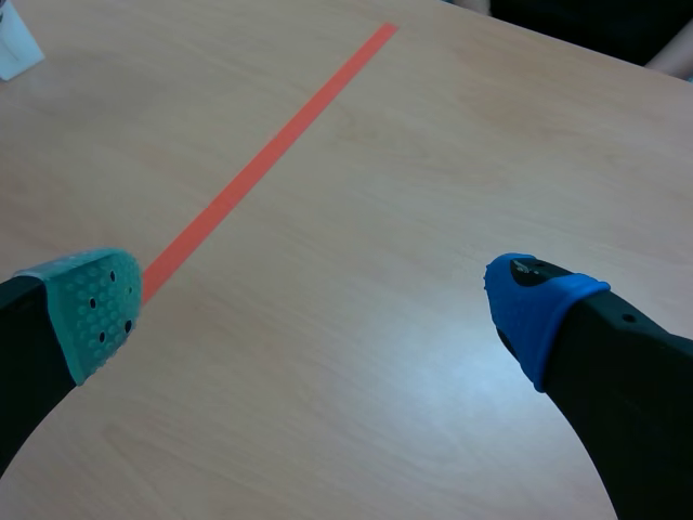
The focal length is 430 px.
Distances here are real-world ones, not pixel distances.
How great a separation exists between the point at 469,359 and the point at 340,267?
0.12m

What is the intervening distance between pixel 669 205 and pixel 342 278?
335 millimetres

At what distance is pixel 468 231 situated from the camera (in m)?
0.38

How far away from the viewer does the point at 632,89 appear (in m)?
0.51

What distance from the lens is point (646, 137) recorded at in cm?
46.3

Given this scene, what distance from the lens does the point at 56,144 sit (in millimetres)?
400

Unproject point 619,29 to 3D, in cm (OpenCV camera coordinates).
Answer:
(40.2, -34.4, 62.9)

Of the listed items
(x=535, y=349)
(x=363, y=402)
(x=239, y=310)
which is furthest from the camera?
(x=239, y=310)

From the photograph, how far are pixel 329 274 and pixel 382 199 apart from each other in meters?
0.09

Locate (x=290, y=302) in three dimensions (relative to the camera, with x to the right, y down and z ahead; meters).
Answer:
(-0.048, 0.035, 0.328)

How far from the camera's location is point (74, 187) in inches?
14.70

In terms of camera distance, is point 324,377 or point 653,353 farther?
point 324,377

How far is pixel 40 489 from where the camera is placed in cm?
25.0

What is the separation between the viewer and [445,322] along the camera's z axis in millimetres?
327

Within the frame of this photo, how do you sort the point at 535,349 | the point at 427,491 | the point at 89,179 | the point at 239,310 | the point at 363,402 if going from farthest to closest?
1. the point at 89,179
2. the point at 239,310
3. the point at 363,402
4. the point at 427,491
5. the point at 535,349

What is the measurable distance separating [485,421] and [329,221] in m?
0.20

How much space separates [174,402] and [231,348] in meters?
0.05

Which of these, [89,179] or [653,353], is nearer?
[653,353]

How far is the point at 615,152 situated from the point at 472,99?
162 millimetres

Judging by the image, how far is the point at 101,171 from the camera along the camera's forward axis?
0.39m

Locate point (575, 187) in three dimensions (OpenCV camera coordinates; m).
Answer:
(0.219, -0.069, 0.414)

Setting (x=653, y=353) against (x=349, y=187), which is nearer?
(x=653, y=353)

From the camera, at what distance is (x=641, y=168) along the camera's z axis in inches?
17.18
